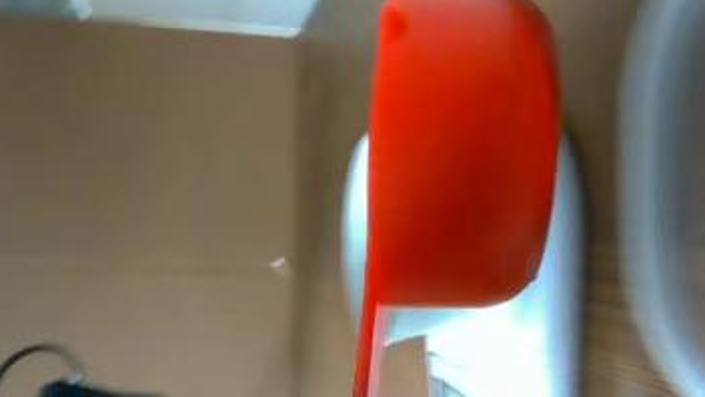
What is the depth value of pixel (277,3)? 103.4 cm.
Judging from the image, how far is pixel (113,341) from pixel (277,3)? 62.2 cm.
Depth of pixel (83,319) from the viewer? 109.2 cm.
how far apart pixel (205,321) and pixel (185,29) 51.4 cm.
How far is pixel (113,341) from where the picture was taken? 110.1 cm.
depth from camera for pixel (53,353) 107.7 cm.
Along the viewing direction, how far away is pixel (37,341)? 107.2 cm.
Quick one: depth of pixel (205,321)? 113.7 cm.
